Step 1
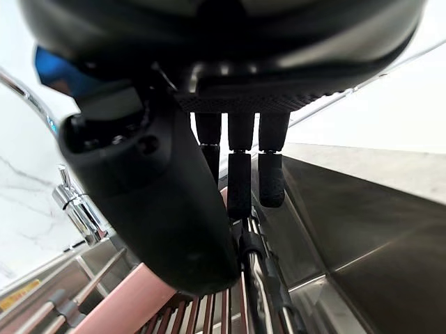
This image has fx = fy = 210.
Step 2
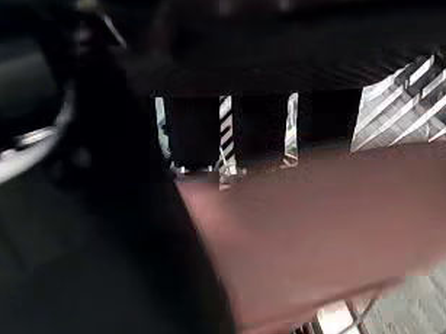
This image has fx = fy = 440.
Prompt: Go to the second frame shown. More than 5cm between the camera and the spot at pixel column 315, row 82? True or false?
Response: true

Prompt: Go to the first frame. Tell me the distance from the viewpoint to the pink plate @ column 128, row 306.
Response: 17.7cm

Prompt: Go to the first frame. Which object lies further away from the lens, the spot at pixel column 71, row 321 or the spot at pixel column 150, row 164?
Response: the spot at pixel column 71, row 321

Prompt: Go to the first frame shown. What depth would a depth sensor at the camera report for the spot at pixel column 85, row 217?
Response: 34.6cm

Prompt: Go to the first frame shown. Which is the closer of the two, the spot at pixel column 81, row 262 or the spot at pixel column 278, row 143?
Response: the spot at pixel column 278, row 143

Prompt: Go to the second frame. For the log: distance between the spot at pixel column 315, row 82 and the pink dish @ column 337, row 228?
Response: 2.6cm

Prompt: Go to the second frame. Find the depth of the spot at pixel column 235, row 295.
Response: 7.7cm

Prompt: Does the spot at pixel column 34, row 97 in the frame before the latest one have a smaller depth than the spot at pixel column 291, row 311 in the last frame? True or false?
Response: false

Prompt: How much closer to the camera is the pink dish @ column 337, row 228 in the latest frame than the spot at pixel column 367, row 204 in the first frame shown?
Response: 2.1cm

